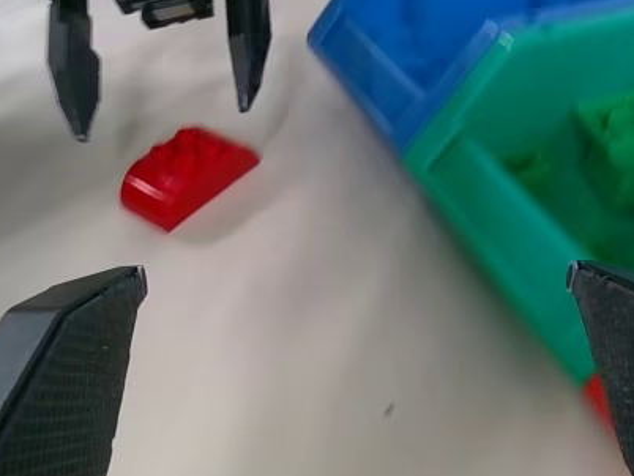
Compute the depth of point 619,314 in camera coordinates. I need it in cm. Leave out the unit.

8.7

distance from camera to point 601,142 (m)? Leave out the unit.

0.245

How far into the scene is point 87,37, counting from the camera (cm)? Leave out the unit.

28.1

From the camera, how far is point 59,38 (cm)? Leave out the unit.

26.8

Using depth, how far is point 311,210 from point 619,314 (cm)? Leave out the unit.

19.8

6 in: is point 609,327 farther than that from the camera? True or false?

false

